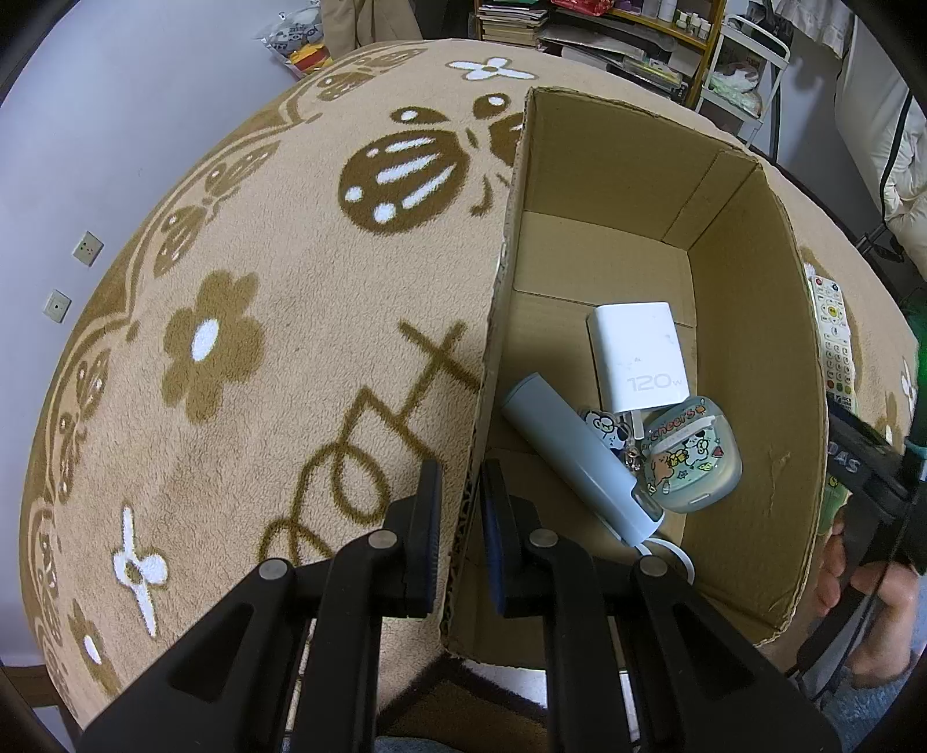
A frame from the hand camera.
### I'm trying to tell which is farther from the camera, the grey-blue tube or the tan flower rug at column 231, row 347.
the tan flower rug

### Set the gripper width for the grey-blue tube: how wide is it?
around 28mm

### Estimate depth: the cardboard box.
around 146mm

